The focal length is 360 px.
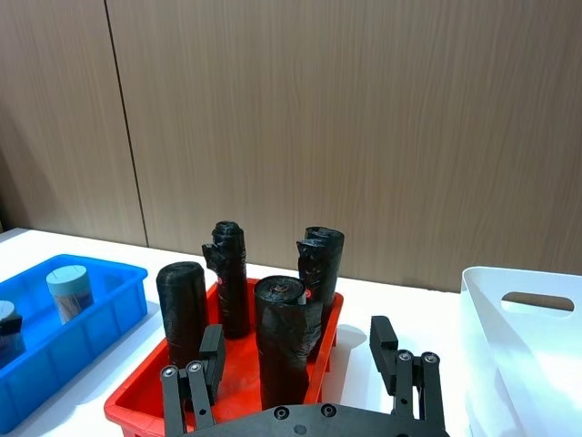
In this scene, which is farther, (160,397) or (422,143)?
(422,143)

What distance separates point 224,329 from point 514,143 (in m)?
0.469

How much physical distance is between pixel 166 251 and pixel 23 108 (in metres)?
0.418

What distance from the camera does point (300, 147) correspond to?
1.925 feet

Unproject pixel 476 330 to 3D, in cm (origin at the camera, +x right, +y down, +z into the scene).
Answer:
(18.0, 10.7, 34.3)

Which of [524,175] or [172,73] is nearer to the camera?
[524,175]

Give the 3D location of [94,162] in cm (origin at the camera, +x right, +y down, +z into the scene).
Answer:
(-40.1, -11.6, 73.0)

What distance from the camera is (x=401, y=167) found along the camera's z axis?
21.52 inches

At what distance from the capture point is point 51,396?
40.1 centimetres

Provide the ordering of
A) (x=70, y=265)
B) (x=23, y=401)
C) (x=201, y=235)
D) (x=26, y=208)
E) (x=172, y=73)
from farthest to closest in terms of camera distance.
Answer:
(x=26, y=208) > (x=201, y=235) > (x=172, y=73) > (x=70, y=265) > (x=23, y=401)

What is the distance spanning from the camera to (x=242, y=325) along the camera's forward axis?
48.1 centimetres

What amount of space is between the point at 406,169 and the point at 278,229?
24.5 cm

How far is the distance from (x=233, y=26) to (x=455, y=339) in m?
0.563

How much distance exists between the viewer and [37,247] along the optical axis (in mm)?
770

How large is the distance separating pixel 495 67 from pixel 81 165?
761 millimetres

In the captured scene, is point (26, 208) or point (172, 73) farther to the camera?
point (26, 208)

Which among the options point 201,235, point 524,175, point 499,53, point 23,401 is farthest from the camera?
point 201,235

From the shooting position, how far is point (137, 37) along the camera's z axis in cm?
60.7

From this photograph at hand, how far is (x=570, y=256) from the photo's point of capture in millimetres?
516

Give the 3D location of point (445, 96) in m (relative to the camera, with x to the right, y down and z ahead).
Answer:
(0.216, -0.169, 0.494)

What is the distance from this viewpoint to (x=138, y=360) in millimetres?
457

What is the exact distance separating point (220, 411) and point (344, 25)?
51.9cm

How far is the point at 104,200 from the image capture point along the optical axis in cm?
75.7
